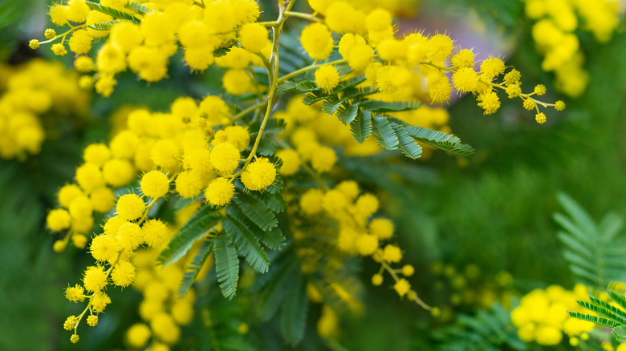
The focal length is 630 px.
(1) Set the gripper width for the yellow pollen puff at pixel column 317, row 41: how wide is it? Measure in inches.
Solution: About 0.3in
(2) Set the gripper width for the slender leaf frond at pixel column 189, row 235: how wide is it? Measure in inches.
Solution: About 0.2in
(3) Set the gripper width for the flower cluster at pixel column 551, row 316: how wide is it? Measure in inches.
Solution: About 1.1in
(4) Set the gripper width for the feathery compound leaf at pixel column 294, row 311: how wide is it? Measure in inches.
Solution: About 0.3in
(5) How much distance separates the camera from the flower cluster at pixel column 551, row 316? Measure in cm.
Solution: About 20.9cm
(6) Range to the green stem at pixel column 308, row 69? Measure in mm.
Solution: About 186mm
